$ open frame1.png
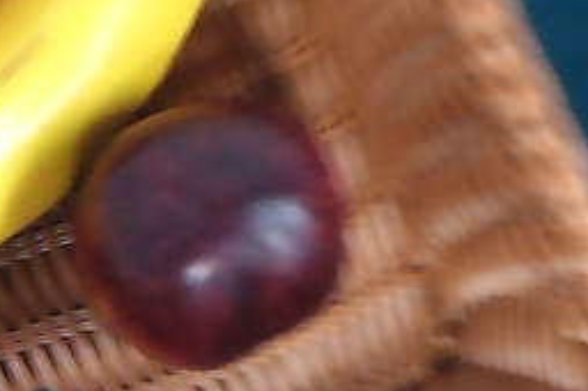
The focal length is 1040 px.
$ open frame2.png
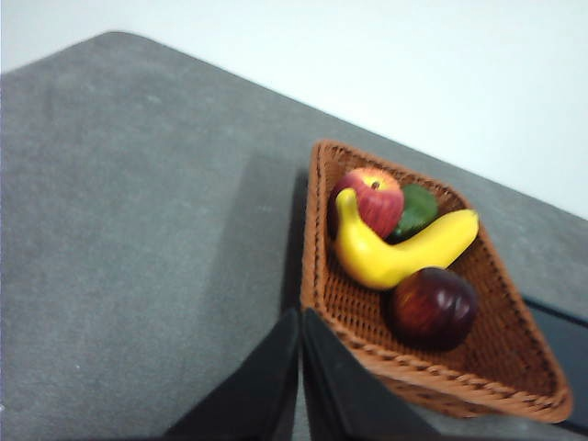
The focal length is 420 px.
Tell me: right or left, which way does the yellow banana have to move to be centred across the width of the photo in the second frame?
left

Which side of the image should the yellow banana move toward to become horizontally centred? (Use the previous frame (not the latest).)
right

